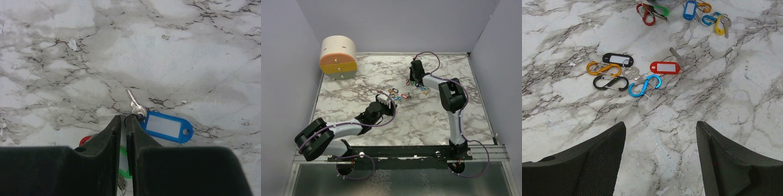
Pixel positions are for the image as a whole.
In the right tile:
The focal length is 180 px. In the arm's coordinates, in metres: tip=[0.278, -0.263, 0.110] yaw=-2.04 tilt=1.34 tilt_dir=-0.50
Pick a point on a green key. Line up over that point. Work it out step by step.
Green key: pixel (664, 10)
Spot straight below the gripper: (652, 151)
Error right in the picture: about 0.010 m
Error up in the picture: about 0.267 m
Picture right, in the arm's axes = (cos(yaw), sin(yaw)) = (cos(-2.04), sin(-2.04)) = (-0.452, -0.892)
Picture up, in the arm's axes = (-sin(yaw), cos(yaw)) = (0.892, -0.452)
Move = error right * picture right + error up * picture up = 0.010 * (-0.452, -0.892) + 0.267 * (0.892, -0.452) = (0.234, -0.130) m
New position = tip + move = (0.278, -0.263) + (0.234, -0.130) = (0.512, -0.393) m
Length of the move = sqrt(0.234^2 + (-0.130)^2) = 0.268 m
Lined up before the move (within 0.02 m)? 0.268 >= 0.02, so no
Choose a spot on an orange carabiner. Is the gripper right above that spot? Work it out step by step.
Orange carabiner: pixel (601, 68)
Spot straight below the gripper: (652, 151)
Error right in the picture: about -0.082 m
Error up in the picture: about 0.118 m
Picture right, in the arm's axes = (cos(yaw), sin(yaw)) = (cos(-2.04), sin(-2.04)) = (-0.452, -0.892)
Picture up, in the arm's axes = (-sin(yaw), cos(yaw)) = (0.892, -0.452)
Move = error right * picture right + error up * picture up = -0.082 * (-0.452, -0.892) + 0.118 * (0.892, -0.452) = (0.142, 0.020) m
New position = tip + move = (0.278, -0.263) + (0.142, 0.020) = (0.420, -0.243) m
Length of the move = sqrt(0.142^2 + 0.020^2) = 0.143 m
Lined up (within 0.02 m)? 0.143 >= 0.02, so no
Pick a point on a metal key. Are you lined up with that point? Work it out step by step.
Metal key: pixel (679, 59)
Spot straight below the gripper: (652, 151)
Error right in the picture: about 0.038 m
Error up in the picture: about 0.150 m
Picture right, in the arm's axes = (cos(yaw), sin(yaw)) = (cos(-2.04), sin(-2.04)) = (-0.452, -0.892)
Picture up, in the arm's axes = (-sin(yaw), cos(yaw)) = (0.892, -0.452)
Move = error right * picture right + error up * picture up = 0.038 * (-0.452, -0.892) + 0.150 * (0.892, -0.452) = (0.117, -0.102) m
New position = tip + move = (0.278, -0.263) + (0.117, -0.102) = (0.395, -0.365) m
Length of the move = sqrt(0.117^2 + (-0.102)^2) = 0.155 m
Lined up (within 0.02 m)? 0.155 >= 0.02, so no
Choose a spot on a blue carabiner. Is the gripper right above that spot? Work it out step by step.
Blue carabiner: pixel (644, 85)
Spot straight below the gripper: (652, 151)
Error right in the picture: about -0.017 m
Error up in the picture: about 0.093 m
Picture right, in the arm's axes = (cos(yaw), sin(yaw)) = (cos(-2.04), sin(-2.04)) = (-0.452, -0.892)
Picture up, in the arm's axes = (-sin(yaw), cos(yaw)) = (0.892, -0.452)
Move = error right * picture right + error up * picture up = -0.017 * (-0.452, -0.892) + 0.093 * (0.892, -0.452) = (0.091, -0.027) m
New position = tip + move = (0.278, -0.263) + (0.091, -0.027) = (0.369, -0.290) m
Length of the move = sqrt(0.091^2 + (-0.027)^2) = 0.095 m
Lined up (within 0.02 m)? 0.095 >= 0.02, so no
